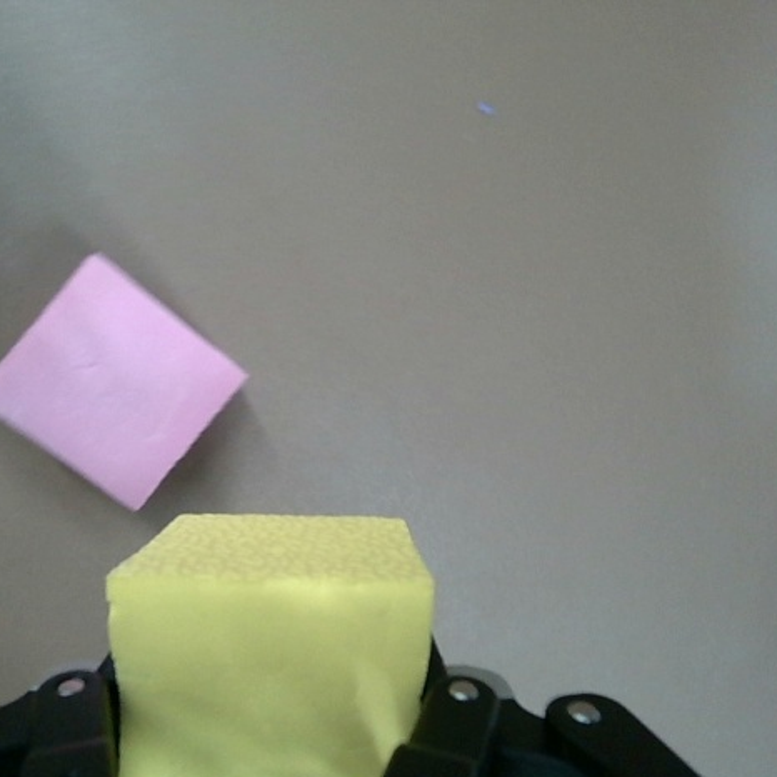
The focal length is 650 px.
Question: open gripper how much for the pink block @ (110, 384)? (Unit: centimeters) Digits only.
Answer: 6.2

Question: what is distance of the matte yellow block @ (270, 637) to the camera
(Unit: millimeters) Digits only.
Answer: 113

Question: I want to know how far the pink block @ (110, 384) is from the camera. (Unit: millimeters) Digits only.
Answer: 209

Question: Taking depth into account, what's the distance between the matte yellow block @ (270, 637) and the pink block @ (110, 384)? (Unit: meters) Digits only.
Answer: 0.123

